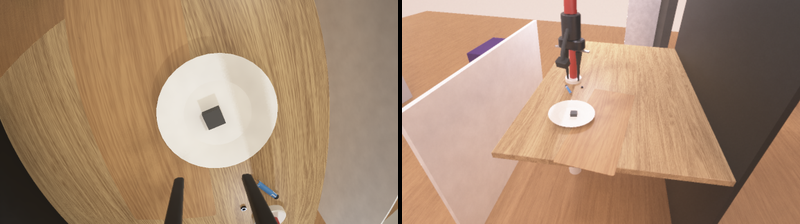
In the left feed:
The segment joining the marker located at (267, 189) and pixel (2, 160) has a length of 720 mm.
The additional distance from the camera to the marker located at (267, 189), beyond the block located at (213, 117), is 69 mm.
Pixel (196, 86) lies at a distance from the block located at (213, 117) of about 56 mm.
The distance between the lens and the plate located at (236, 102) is 291 mm.
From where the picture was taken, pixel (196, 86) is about 280 mm away.
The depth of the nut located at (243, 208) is 379 mm.
